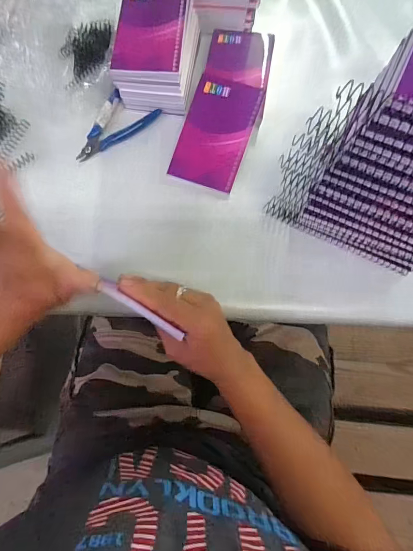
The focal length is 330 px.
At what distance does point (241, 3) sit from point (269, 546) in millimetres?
562

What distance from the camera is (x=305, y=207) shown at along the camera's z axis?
341 millimetres

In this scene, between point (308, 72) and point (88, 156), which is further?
point (308, 72)

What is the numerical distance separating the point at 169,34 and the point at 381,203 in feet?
0.977

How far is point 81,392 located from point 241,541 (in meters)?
0.273

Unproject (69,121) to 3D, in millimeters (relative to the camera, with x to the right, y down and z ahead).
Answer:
(-174, -197, 378)

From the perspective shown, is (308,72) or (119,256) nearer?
(119,256)

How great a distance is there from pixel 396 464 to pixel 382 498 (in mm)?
90

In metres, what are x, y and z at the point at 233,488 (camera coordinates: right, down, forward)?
(0.021, 0.189, 0.319)

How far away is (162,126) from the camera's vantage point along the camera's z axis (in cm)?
39.3

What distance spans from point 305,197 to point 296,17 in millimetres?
347

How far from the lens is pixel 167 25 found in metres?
0.357

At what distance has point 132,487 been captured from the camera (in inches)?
11.16

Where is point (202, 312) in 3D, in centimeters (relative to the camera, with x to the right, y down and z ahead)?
(-0.6, 3.1, 29.6)

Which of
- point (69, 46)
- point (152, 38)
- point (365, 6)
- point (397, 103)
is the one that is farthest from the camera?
point (365, 6)

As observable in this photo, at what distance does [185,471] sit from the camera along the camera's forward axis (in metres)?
0.320

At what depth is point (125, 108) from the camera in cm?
39.2

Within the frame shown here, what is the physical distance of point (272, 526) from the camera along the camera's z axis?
0.961 feet

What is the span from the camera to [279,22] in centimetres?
49.7

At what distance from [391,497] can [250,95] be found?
1038mm

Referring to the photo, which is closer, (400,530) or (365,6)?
(365,6)

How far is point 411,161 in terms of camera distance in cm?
23.7

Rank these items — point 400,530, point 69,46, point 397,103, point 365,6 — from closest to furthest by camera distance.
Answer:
point 397,103, point 69,46, point 365,6, point 400,530
